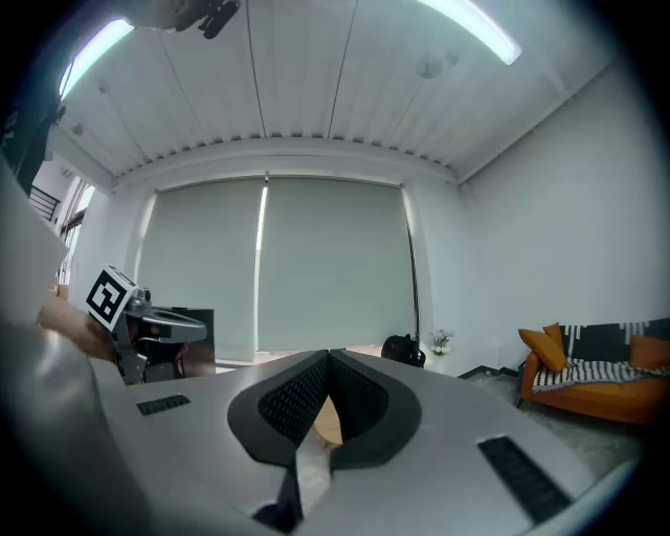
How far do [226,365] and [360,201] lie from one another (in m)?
2.271

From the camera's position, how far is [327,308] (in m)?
1.500

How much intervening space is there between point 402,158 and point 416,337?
215.6 centimetres

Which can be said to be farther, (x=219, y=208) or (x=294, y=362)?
(x=219, y=208)

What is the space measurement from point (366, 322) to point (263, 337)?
40.31 inches

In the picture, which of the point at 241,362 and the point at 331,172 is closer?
the point at 241,362

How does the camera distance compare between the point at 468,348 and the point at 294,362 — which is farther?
the point at 468,348

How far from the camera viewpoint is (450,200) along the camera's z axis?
1.733m

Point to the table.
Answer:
(329, 425)

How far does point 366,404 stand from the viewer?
0.067m

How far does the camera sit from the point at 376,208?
1.751 meters

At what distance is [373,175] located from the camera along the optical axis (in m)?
1.694

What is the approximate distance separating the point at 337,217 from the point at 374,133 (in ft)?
3.519

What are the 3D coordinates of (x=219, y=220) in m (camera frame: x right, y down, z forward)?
(-1.184, -0.552, 1.443)

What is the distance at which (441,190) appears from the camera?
1736mm

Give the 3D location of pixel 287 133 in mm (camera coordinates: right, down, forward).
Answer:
(-469, -1517, 1370)

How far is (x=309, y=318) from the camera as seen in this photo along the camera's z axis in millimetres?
1460

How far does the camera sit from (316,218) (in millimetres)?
1610
